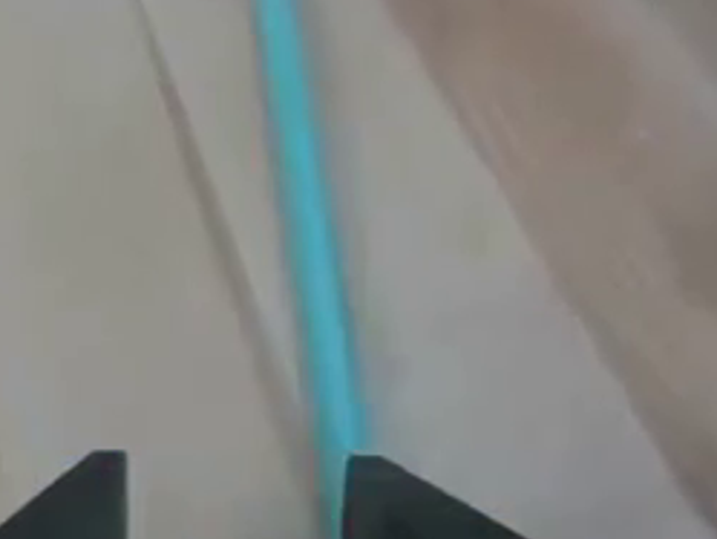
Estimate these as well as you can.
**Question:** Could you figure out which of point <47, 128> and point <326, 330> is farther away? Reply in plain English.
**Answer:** The more distant is point <47, 128>.

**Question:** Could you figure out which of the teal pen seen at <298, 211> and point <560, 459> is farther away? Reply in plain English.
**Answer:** The more distant is the teal pen seen at <298, 211>.

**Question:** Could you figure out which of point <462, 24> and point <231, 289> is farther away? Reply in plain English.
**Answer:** The more distant is point <462, 24>.

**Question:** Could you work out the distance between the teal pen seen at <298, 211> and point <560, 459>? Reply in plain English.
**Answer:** Roughly 5.5cm.

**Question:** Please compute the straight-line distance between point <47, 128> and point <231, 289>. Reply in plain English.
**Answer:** Roughly 5.1cm.

